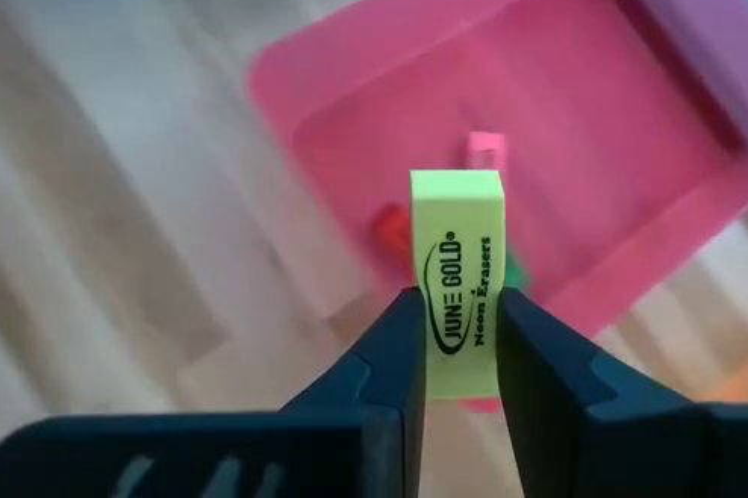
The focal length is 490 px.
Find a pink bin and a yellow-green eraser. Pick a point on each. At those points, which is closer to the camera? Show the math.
Pink bin: pixel (589, 120), depth ≈ 31.0 cm
Yellow-green eraser: pixel (458, 256), depth ≈ 9.9 cm
Comparison: 9.9 < 31.0
Answer: yellow-green eraser
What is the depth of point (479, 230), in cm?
9.8
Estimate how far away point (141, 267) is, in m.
0.250
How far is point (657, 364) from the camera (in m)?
0.288
